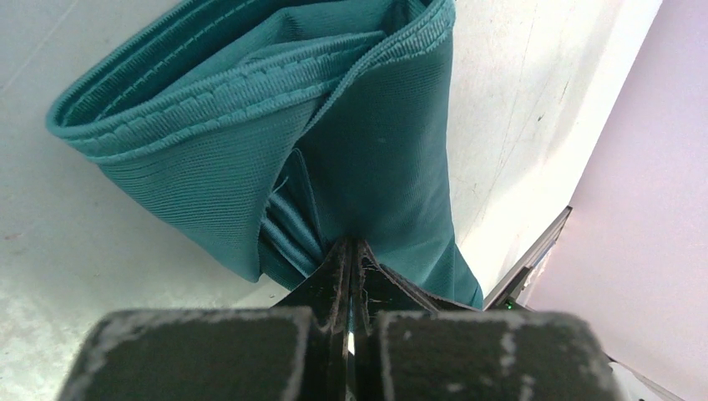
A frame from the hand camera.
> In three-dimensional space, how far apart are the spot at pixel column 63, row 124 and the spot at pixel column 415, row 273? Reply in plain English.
Straight-line distance, the spot at pixel column 63, row 124 to the spot at pixel column 415, row 273: 15.5 cm.
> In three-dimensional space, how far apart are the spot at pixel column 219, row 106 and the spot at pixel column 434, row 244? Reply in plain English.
Straight-line distance, the spot at pixel column 219, row 106 to the spot at pixel column 434, row 244: 13.7 cm.
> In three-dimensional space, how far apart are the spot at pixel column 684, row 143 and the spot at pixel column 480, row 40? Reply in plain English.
Straight-line distance, the spot at pixel column 684, row 143 to the spot at pixel column 480, row 40: 58.2 cm.
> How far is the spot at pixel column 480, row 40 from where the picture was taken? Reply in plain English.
The spot at pixel column 480, row 40 is at a depth of 17.1 cm.
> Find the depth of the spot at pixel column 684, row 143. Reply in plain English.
The distance between the camera and the spot at pixel column 684, row 143 comes out to 54.6 cm.
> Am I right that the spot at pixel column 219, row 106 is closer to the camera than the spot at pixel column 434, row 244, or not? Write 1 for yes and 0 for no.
1
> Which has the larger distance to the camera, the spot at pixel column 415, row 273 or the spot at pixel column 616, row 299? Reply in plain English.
Of the spot at pixel column 415, row 273 and the spot at pixel column 616, row 299, the more remote from the camera is the spot at pixel column 616, row 299.
